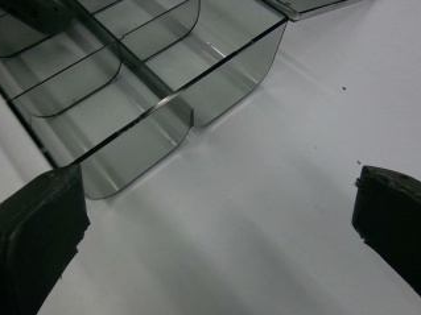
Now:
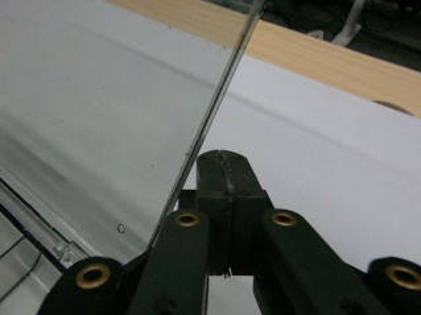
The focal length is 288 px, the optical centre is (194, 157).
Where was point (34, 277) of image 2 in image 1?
[189, 40]
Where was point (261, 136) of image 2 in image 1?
out of view
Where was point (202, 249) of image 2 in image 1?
on the gripper
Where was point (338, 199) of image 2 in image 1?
out of view
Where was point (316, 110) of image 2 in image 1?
out of view
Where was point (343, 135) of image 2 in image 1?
out of view
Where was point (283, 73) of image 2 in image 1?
out of view
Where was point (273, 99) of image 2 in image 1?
out of view
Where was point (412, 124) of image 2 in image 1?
out of view
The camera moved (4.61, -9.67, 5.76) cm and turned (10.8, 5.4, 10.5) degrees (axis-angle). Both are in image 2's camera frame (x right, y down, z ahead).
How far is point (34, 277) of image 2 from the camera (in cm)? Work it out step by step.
Same point in image 1: (189, 40)
Lens distortion: small
With the camera's turn undone = (189, 40) rotated by (-10.8, -5.4, -10.5) degrees = (147, 104)
Disparity in y = 104 - 277 = -173 px
Pixels from centre = 104 - 157 = -53 px
Depth = (focal length · move down - pixels from centre · move ahead) / disparity = (288 · (-9.67) - (-53) · 5.76) / (-173) = (-2784.96 - (-305.28)) / (-173) = -2479.68 / (-173) = 14.3 cm
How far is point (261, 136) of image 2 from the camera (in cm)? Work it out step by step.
Same point in image 1: out of view, so can't triangulate
Depth by eye ≈ 19.5 cm
